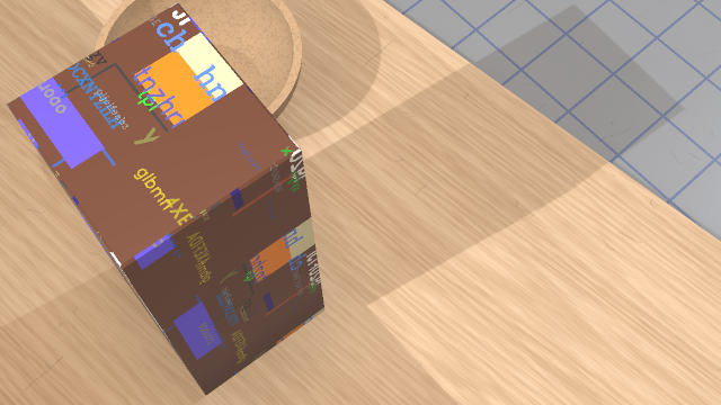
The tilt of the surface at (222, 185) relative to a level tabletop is 0 deg.
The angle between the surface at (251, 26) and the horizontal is 53 deg.
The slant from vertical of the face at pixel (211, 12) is 35 deg.
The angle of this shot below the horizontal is 65 deg.
